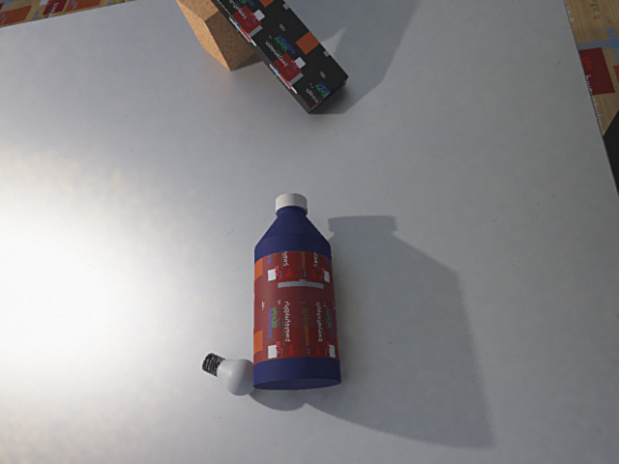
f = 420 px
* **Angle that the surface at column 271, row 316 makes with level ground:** 18°
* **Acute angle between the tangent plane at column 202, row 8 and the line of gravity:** 90°
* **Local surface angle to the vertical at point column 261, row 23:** 61°
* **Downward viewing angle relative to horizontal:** 61°
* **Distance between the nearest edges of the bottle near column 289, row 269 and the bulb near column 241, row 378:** 8 millimetres
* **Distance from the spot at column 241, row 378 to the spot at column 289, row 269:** 100 millimetres
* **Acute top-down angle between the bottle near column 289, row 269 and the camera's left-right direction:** 87°
